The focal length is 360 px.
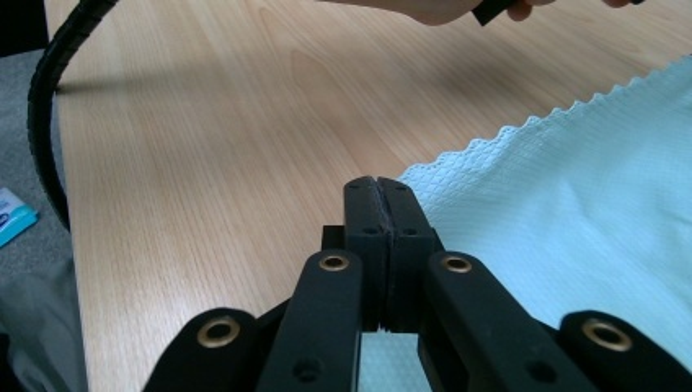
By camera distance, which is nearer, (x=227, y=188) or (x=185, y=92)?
(x=227, y=188)

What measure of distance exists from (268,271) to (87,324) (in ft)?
0.223

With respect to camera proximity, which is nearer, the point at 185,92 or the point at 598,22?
the point at 185,92

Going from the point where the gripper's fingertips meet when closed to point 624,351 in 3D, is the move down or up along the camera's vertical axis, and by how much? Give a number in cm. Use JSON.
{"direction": "down", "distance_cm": 1.7}

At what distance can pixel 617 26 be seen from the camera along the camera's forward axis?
26.9 cm

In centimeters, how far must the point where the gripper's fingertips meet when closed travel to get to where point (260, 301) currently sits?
6.0

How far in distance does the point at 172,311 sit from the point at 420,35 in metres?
0.229

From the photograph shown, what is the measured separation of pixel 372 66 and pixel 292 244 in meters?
0.134

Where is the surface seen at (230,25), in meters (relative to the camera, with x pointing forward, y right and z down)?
(0.247, -0.080, -0.119)

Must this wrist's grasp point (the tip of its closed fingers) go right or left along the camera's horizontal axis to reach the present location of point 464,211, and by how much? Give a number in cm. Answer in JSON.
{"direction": "right", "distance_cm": 4.7}

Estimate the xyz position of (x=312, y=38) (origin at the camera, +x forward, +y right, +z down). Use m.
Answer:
(0.243, -0.023, -0.108)

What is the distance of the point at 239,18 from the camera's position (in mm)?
253

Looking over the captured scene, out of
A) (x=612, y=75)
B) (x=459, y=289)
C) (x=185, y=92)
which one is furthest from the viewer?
(x=612, y=75)

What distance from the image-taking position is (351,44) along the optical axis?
0.240 meters

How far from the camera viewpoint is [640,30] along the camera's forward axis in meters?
0.269

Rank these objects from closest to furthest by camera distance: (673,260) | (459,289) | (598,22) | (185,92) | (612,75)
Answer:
(459,289) → (673,260) → (185,92) → (612,75) → (598,22)

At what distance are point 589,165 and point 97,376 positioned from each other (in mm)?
238

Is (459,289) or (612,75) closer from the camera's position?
(459,289)

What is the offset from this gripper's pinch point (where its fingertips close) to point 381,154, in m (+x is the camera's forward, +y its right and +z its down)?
(0.072, 0.010, -0.028)

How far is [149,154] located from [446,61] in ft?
0.616

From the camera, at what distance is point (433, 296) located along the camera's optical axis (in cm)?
6.9

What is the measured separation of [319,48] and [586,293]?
0.203m

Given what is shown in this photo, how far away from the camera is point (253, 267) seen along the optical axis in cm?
14.6

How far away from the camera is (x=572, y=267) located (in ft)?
0.499

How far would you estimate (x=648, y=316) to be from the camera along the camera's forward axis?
0.141 meters

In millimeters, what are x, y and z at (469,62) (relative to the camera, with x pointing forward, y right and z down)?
(235, 82, -88)

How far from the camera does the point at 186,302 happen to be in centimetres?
13.7
